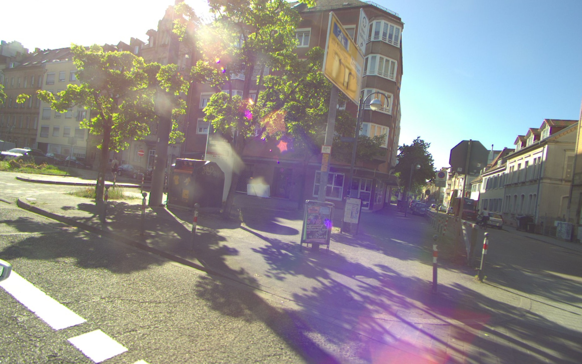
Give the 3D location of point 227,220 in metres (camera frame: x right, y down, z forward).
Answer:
(-2.08, 0.95, 9.68)

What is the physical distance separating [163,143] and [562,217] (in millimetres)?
33372

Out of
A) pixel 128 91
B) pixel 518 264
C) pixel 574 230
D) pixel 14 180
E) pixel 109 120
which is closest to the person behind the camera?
pixel 518 264

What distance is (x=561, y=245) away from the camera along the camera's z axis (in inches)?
767

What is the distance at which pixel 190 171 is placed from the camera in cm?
1063

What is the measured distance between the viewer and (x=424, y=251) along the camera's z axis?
9650 mm

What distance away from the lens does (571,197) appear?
74.2 ft

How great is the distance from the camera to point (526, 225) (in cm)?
2840

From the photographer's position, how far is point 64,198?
1054 centimetres

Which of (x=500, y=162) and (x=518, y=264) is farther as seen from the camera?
(x=500, y=162)

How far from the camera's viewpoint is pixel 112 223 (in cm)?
757

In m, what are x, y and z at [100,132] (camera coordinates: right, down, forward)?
(-7.93, -2.31, 12.36)

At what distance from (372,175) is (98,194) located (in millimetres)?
18181

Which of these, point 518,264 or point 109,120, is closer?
point 518,264

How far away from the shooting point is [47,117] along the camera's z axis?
47.9 metres

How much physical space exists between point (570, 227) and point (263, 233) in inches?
976

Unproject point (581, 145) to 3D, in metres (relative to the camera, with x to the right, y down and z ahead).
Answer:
(21.43, -3.18, 22.15)

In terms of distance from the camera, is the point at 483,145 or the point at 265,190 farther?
the point at 265,190

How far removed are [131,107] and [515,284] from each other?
43.5 ft

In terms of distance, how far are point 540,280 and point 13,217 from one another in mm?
13287

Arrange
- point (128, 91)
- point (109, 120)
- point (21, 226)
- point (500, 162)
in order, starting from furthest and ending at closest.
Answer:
point (500, 162) > point (109, 120) > point (128, 91) > point (21, 226)

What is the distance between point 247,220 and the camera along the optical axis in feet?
35.1

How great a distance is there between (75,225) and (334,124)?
21.5ft
